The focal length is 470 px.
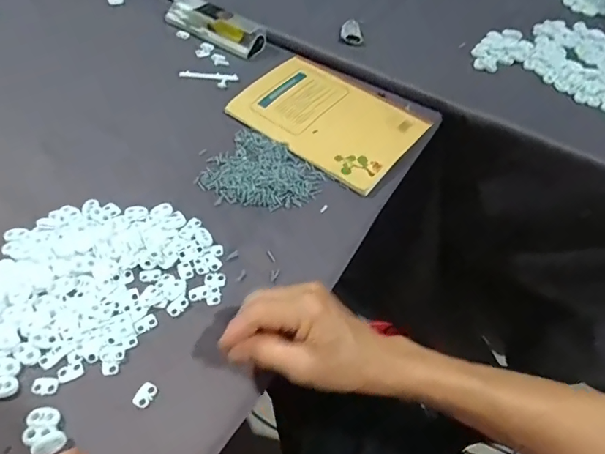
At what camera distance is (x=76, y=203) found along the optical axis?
469 mm

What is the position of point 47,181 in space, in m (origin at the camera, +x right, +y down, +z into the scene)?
(-0.268, -0.048, 0.489)

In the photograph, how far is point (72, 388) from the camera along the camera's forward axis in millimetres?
356

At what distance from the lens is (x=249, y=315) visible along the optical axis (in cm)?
33.2

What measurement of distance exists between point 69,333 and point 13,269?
8.5 centimetres

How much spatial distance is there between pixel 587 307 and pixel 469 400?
1.599 ft

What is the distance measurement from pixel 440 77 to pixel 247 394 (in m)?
0.655

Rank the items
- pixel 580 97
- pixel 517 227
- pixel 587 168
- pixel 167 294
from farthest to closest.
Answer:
1. pixel 517 227
2. pixel 580 97
3. pixel 587 168
4. pixel 167 294

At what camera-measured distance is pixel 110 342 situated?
0.376 metres

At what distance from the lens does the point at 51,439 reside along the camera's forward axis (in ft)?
1.079

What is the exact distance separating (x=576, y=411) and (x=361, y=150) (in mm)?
322

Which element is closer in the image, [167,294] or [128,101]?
[167,294]

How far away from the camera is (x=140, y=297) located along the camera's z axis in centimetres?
40.3

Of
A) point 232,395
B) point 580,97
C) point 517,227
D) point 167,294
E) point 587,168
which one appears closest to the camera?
point 232,395

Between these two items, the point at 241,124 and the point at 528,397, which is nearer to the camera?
the point at 528,397

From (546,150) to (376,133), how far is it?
0.666 feet

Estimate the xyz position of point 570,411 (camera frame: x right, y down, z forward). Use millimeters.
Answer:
(178, 122, 310)

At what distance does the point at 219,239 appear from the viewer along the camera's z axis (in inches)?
17.67

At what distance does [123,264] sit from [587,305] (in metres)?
0.648

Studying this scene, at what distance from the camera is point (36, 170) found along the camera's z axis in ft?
1.632

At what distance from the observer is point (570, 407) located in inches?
12.25

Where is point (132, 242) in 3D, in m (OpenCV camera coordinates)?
(-0.158, 0.014, 0.431)

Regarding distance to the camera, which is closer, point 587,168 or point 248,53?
point 587,168
